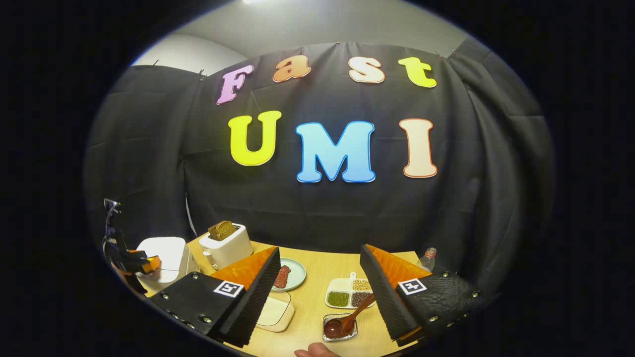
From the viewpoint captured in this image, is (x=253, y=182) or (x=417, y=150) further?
(x=253, y=182)

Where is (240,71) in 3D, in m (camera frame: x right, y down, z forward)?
(-0.508, -0.813, 0.698)

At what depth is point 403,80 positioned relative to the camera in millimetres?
572

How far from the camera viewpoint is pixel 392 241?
646 millimetres

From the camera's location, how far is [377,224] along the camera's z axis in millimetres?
654

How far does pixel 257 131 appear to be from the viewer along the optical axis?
719 millimetres

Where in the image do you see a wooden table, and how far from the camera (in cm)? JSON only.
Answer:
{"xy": [312, 297], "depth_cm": 36.9}

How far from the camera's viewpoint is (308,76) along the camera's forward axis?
0.651 m

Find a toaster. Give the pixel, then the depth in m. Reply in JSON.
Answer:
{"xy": [225, 245], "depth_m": 0.436}

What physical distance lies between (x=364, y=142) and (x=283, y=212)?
516mm

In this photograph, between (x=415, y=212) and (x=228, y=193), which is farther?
(x=228, y=193)

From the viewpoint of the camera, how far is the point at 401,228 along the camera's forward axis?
63.3 centimetres

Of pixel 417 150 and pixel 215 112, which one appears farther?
pixel 215 112

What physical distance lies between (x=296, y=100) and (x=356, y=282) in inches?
35.24

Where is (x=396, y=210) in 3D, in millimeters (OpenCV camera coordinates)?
(345, 145, 631)

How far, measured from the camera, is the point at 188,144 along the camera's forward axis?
0.775 meters

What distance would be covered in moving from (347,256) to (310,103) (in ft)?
2.596

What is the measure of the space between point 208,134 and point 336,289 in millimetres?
1089

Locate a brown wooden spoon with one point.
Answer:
[348, 320]

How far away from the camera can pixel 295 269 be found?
0.506 m
